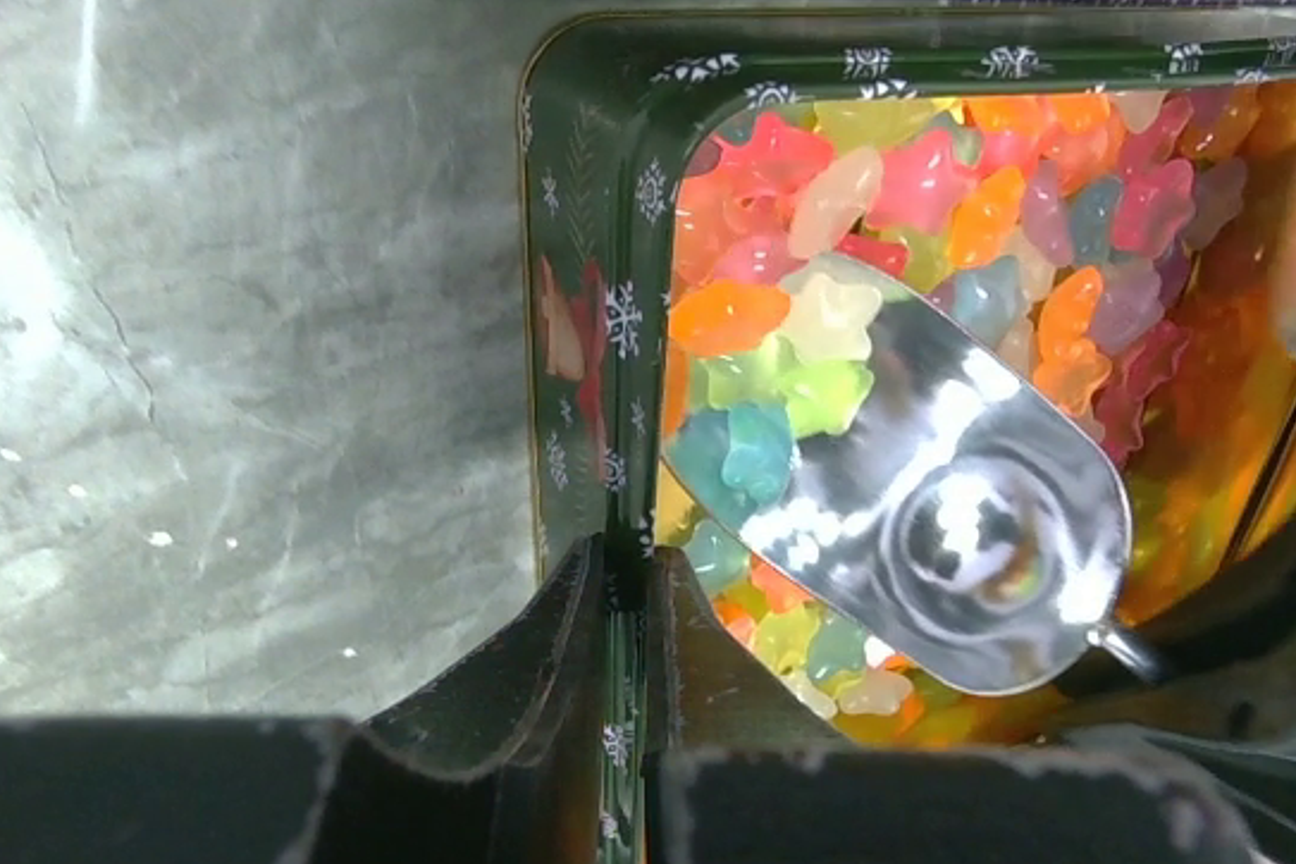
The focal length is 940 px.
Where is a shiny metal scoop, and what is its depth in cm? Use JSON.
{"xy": [958, 523], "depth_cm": 17.9}
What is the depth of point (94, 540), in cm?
15.3
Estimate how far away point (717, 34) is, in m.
0.12
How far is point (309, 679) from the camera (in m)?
0.19
